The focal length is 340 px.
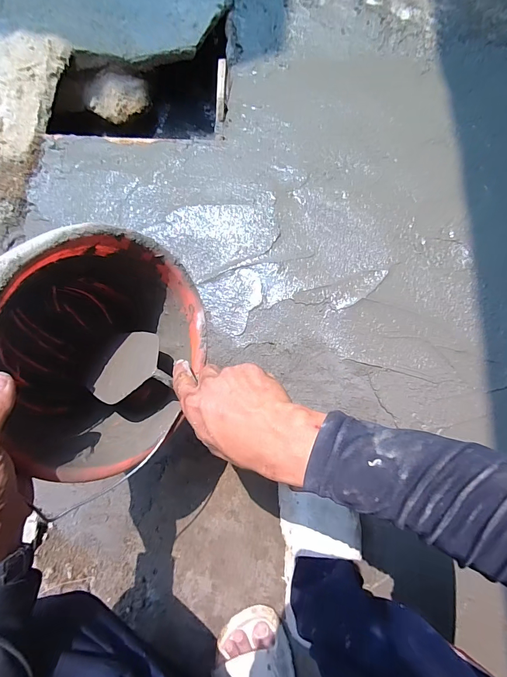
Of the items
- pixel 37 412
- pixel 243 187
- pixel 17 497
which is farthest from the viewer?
pixel 243 187

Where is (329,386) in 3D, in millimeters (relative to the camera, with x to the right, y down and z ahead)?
(139, 87, 622)

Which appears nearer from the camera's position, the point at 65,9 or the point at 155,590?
the point at 155,590

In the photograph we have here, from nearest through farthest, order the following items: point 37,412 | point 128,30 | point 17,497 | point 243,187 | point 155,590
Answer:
point 17,497
point 37,412
point 155,590
point 243,187
point 128,30

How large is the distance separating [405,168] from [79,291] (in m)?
0.661

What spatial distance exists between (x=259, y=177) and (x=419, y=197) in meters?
0.324

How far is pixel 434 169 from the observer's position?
699 millimetres

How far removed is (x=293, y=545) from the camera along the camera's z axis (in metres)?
0.539

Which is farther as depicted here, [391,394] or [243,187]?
[243,187]

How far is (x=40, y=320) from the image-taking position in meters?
0.436

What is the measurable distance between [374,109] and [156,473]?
0.873 m

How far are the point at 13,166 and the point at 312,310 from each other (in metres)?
0.696

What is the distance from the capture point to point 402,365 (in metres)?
0.620

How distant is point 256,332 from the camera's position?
25.19 inches

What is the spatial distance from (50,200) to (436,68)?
35.86 inches

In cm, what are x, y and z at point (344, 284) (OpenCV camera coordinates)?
(17.2, -10.2, 64.4)

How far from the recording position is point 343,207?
680 millimetres

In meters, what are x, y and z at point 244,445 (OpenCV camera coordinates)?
(-0.007, 0.088, 0.279)

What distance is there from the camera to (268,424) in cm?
27.2

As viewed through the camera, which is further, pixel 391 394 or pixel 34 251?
pixel 391 394

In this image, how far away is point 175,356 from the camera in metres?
0.434

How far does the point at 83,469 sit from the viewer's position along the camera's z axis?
0.335 metres

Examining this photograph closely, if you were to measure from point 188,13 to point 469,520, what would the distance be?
1.139m
